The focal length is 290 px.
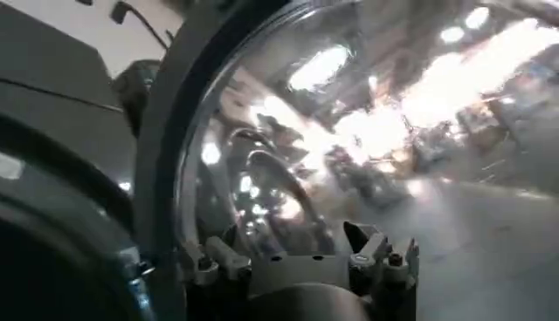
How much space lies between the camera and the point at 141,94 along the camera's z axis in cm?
63.5

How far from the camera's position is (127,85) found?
642 millimetres
